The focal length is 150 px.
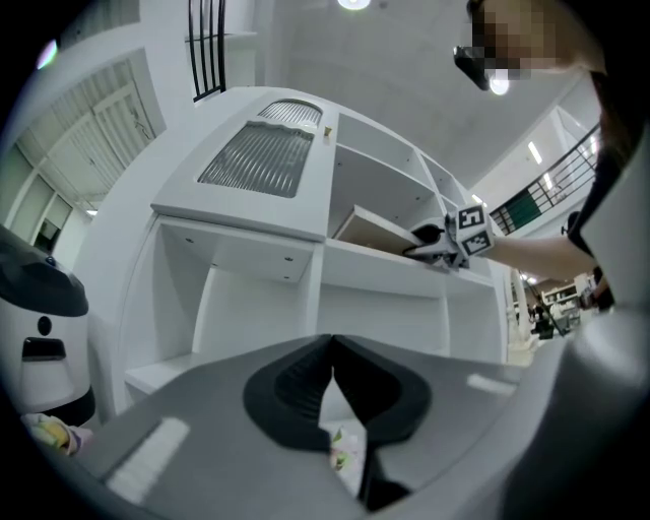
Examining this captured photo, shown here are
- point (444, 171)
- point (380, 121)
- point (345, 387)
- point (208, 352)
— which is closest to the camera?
point (345, 387)

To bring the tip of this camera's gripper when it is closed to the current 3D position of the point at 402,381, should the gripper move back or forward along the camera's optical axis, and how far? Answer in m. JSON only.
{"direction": "back", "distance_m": 0.061}

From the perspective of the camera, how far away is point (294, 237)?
228mm

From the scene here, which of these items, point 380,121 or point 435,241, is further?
point 380,121

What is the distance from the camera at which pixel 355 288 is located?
0.512 m

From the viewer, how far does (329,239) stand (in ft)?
0.820

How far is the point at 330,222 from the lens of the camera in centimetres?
55.6

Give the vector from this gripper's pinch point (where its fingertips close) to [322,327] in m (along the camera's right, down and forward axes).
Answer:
(-0.023, 0.152, 0.331)

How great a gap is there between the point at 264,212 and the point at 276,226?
0.098 feet

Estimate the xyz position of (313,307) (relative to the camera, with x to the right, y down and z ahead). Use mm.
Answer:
(-19, 66, 205)

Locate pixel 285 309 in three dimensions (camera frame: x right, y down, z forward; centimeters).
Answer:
(-11.8, 14.1, 41.5)

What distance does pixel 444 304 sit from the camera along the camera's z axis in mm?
625

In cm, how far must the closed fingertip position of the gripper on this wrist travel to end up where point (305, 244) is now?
14.9

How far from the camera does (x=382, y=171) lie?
43.3cm

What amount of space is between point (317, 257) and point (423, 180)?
59.9 cm

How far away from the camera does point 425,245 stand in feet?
1.037

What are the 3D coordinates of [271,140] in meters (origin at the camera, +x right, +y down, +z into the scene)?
(-0.130, -0.277, 0.293)

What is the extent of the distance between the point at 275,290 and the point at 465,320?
807 mm

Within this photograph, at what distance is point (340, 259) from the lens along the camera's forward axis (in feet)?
0.949

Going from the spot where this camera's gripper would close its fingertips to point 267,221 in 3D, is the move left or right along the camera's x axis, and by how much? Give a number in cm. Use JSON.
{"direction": "left", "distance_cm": 9.5}

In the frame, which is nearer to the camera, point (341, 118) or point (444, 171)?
point (341, 118)

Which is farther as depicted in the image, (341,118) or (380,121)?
(380,121)

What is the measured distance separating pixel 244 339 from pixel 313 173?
1.439 ft

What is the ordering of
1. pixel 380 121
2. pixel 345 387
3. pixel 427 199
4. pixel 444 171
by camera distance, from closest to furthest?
pixel 345 387 → pixel 427 199 → pixel 444 171 → pixel 380 121

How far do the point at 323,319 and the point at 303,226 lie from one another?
0.324 meters

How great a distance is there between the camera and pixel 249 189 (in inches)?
8.97

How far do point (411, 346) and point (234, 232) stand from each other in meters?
0.669
